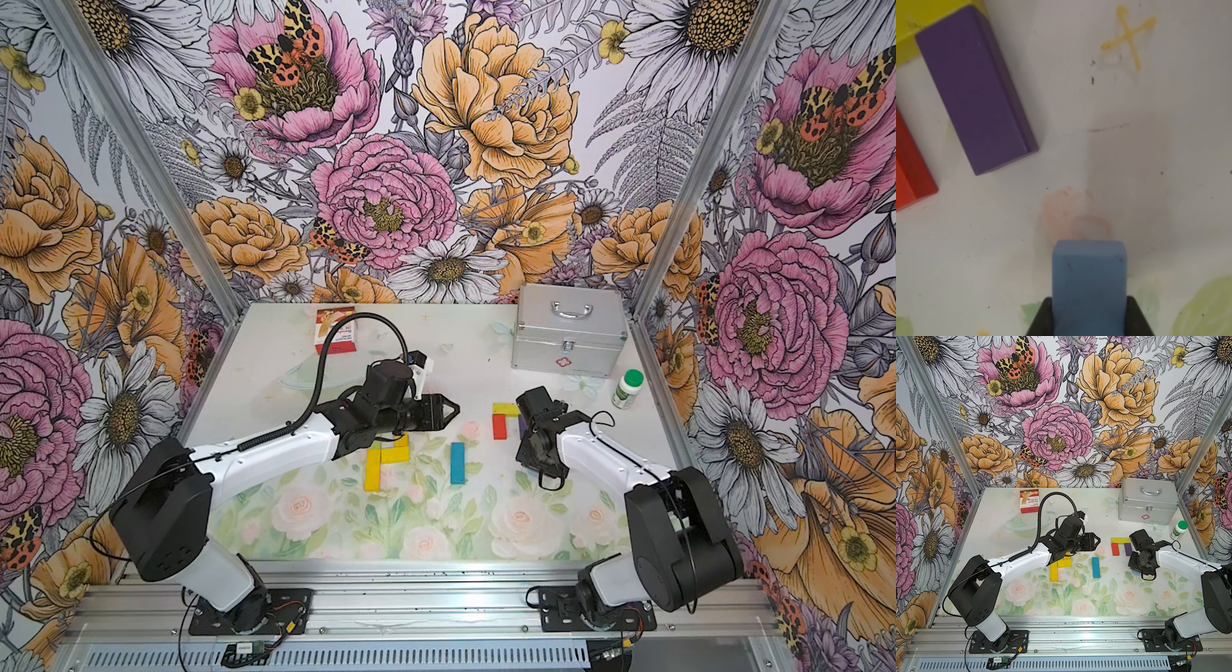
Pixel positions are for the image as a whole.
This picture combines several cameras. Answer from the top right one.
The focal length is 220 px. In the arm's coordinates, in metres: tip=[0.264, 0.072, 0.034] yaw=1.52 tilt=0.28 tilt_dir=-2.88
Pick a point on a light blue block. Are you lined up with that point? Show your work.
Light blue block: at (1089, 273)
Where the gripper would land: (1090, 302)
Offset right in the image ≈ 0.001 m
Offset up in the image ≈ 0.022 m
Image right, in the arm's axes = (cos(yaw), sin(yaw)) = (cos(1.52), sin(1.52)) = (0.051, 0.999)
Image up, in the arm's axes = (-sin(yaw), cos(yaw)) = (-0.999, 0.051)
Move = offset right * image right + offset up * image up = 0.001 * (0.051, 0.999) + 0.022 * (-0.999, 0.051) = (-0.022, 0.002) m
Target = tip + move = (0.264, 0.072) + (-0.022, 0.002) = (0.242, 0.074) m
Distance to move = sqrt((-0.022)^2 + 0.002^2) = 0.022 m
Lined up (within 0.02 m)? 0.022 >= 0.02, so no
